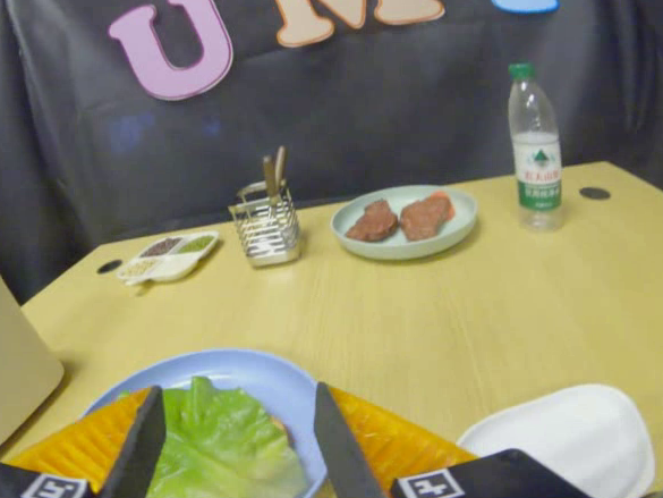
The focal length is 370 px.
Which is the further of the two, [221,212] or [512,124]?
[221,212]

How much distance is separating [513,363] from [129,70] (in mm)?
1010

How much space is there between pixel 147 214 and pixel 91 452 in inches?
37.83

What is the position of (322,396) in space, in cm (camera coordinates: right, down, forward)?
(-0.1, 6.9, 14.2)

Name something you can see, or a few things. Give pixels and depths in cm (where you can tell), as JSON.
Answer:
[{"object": "white tray", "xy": [574, 438]}, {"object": "small divided condiment dish", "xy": [170, 256], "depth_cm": 61.1}, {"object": "water bottle", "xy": [533, 149]}, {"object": "wooden table", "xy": [533, 312], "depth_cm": 31.8}, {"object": "light blue plate", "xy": [261, 376], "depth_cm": 28.5}, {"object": "wire utensil holder", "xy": [266, 226]}]

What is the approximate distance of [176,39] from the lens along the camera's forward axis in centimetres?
69.3

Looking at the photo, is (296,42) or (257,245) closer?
(257,245)

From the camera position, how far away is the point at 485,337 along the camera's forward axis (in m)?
0.305

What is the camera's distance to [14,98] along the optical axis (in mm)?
670

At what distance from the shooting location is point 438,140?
0.764 m

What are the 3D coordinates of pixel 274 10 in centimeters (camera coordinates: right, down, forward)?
(-8.8, -59.6, 64.9)

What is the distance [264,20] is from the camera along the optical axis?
26.16 inches

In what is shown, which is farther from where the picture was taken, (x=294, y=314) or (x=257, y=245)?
(x=257, y=245)

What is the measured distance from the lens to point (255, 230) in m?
0.521

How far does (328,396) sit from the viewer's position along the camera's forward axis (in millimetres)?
137

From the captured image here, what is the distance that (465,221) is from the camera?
1.621 ft

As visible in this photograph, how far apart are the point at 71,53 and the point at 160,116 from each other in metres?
0.384
